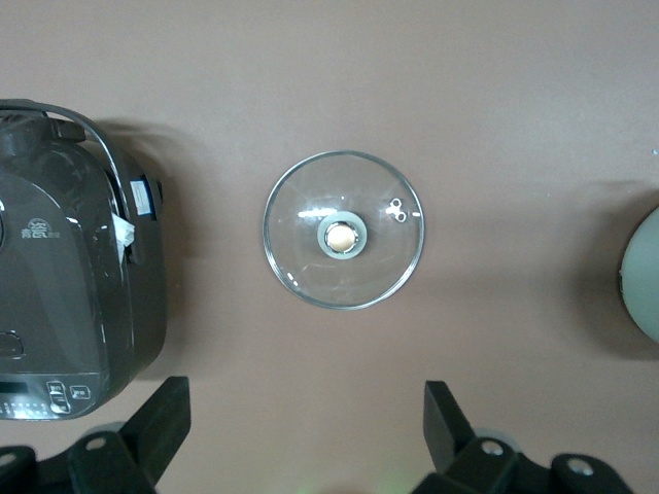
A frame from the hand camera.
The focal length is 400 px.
How far does the hand have to reach forward to get level with the lid seen at [344, 220]? Answer in a sentence. To be level with the lid seen at [344, 220], the gripper must still advance 40.0 centimetres.
left or right of the jaws: the lid seen at [344, 220]
Answer in a sentence. The lid seen at [344, 220] is positioned to the gripper's right.
